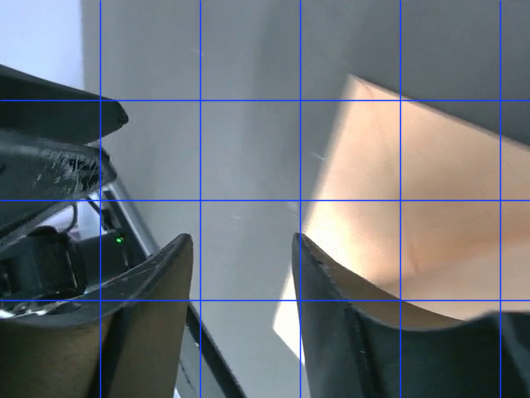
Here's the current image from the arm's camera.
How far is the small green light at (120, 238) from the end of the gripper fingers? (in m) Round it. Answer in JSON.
{"value_m": 0.36}
